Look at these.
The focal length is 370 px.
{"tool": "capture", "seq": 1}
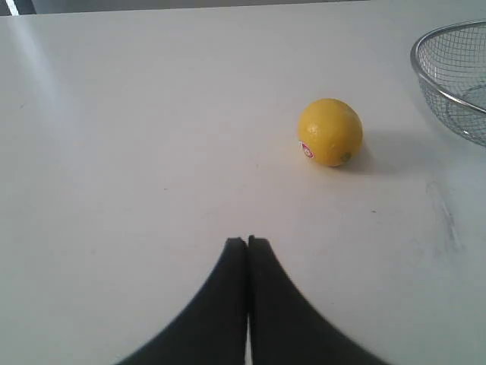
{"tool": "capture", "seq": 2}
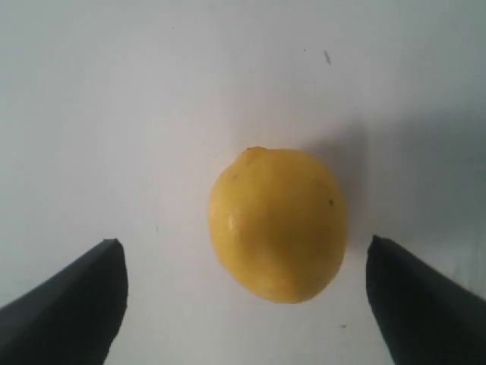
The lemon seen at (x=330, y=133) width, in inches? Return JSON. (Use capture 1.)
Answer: {"result_in": 2.1}
